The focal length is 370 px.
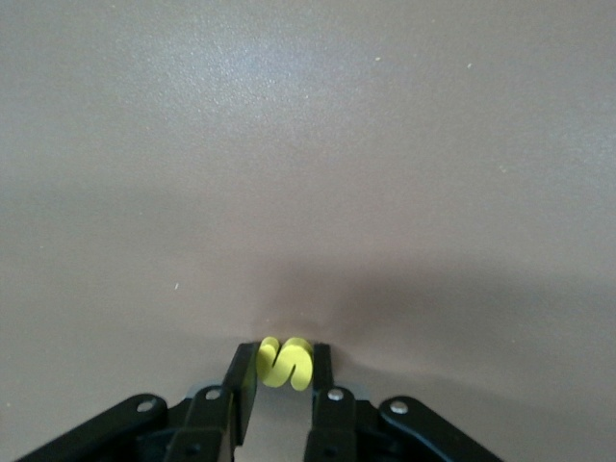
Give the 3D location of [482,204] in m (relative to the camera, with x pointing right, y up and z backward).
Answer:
(0.068, 0.011, -0.146)

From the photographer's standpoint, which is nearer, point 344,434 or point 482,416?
point 344,434

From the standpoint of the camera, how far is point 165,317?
166 millimetres

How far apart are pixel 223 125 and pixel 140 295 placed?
0.08 metres

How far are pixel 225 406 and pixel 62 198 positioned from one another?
0.12 m

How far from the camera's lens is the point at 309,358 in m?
0.15

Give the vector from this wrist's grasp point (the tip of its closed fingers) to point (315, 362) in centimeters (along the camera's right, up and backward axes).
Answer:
(1.3, 1.0, 2.3)

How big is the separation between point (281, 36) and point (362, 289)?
0.350 ft

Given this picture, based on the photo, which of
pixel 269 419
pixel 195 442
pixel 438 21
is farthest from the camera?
pixel 269 419

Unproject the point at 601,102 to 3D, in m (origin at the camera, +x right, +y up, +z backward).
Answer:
(0.108, 0.048, -0.137)

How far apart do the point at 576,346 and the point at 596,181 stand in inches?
2.60

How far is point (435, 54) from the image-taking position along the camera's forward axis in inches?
5.55

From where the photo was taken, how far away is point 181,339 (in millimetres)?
166

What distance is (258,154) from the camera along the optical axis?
15.3 cm

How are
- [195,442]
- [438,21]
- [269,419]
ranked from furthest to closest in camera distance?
[269,419]
[438,21]
[195,442]

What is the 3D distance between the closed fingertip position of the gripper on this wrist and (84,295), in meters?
0.10

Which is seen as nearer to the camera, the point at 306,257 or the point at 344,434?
the point at 344,434

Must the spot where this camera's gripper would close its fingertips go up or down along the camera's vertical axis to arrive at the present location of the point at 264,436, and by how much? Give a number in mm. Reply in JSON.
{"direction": "down", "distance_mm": 33}

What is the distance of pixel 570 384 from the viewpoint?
0.493 feet

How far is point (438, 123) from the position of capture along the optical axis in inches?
5.66

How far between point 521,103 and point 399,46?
0.05 m

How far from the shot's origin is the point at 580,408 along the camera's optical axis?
0.15 metres

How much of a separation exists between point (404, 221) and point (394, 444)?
0.262 feet

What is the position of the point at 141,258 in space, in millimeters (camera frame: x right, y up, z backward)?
(-74, -11, -163)

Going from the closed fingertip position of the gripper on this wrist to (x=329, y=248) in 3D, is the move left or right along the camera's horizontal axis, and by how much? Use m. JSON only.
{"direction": "right", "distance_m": 0.019}

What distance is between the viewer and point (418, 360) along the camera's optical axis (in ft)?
0.51

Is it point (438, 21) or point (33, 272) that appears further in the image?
point (33, 272)
